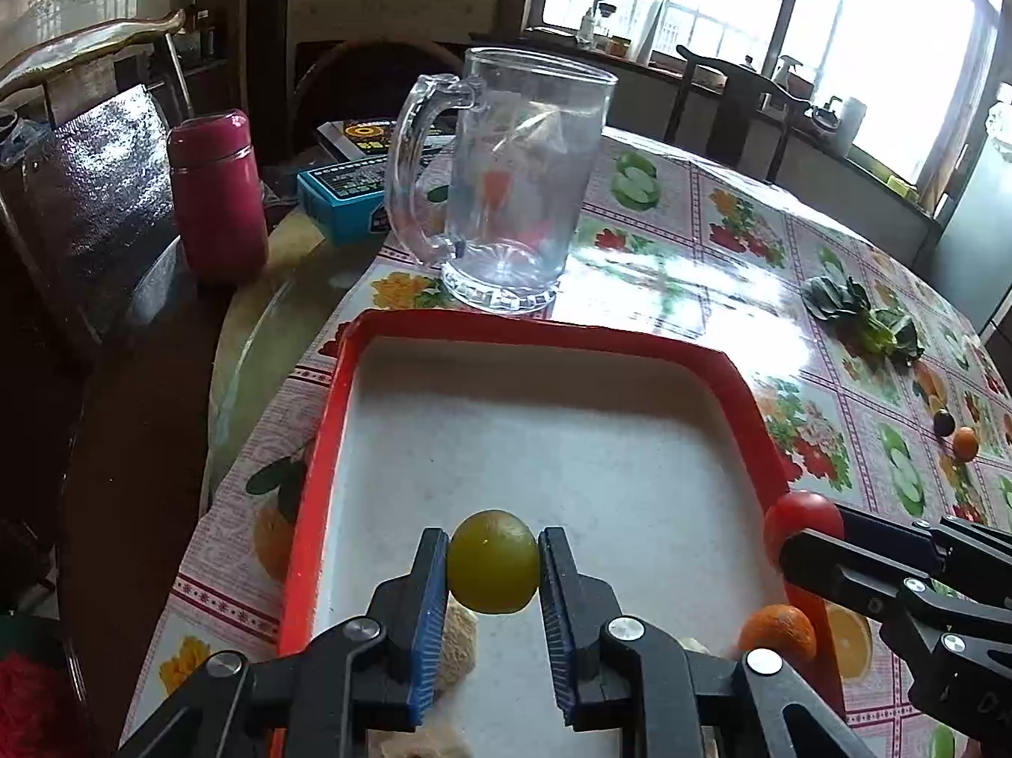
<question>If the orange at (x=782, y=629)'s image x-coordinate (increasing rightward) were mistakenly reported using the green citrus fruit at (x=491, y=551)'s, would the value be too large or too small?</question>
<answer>too small</answer>
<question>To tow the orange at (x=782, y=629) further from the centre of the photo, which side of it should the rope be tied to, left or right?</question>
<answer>right</answer>
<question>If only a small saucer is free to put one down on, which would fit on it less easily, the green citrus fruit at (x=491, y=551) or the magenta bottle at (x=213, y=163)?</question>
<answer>the magenta bottle</answer>
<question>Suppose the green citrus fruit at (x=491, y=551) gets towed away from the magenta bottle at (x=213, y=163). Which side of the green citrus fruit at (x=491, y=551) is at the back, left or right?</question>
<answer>left</answer>
